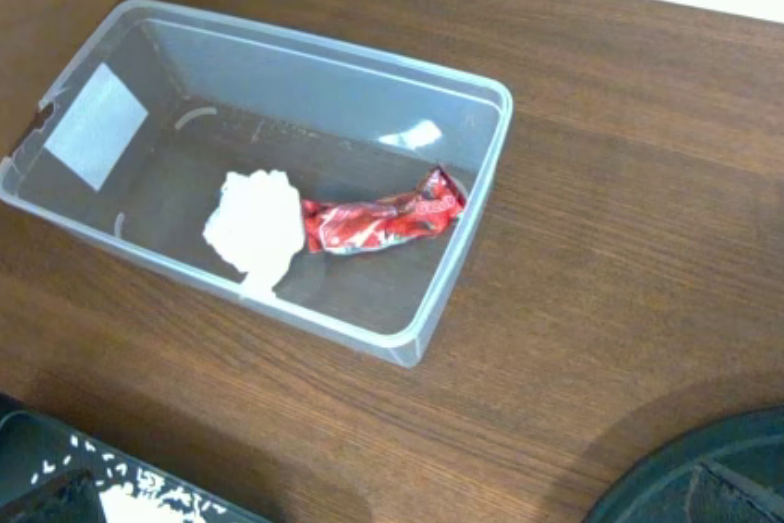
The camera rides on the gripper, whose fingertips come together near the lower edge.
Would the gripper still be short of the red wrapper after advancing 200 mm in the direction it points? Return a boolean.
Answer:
true
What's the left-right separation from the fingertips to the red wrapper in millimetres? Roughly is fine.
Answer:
left by 36 mm
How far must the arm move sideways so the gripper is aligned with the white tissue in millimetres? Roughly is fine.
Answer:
left by 106 mm
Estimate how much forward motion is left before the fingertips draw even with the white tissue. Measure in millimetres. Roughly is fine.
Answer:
343 mm
